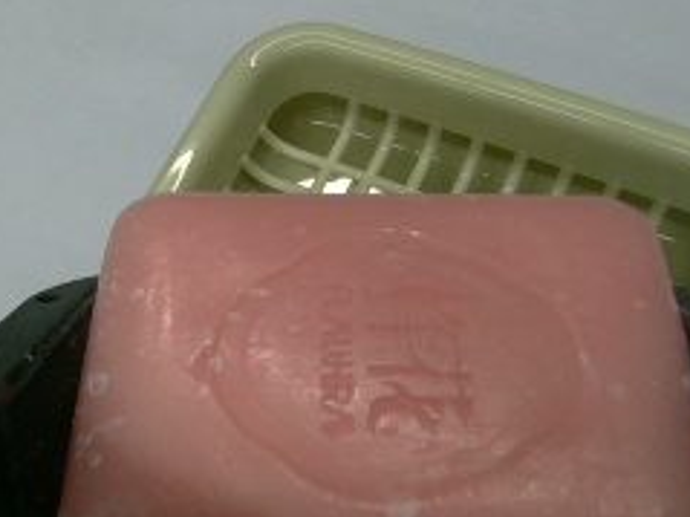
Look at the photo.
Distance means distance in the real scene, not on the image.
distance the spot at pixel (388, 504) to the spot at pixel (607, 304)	4 cm
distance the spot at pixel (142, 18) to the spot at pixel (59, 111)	4 cm
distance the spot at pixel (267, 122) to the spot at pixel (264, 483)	10 cm
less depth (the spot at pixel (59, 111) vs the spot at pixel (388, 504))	The spot at pixel (388, 504)
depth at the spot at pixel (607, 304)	8 cm
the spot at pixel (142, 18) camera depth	19 cm
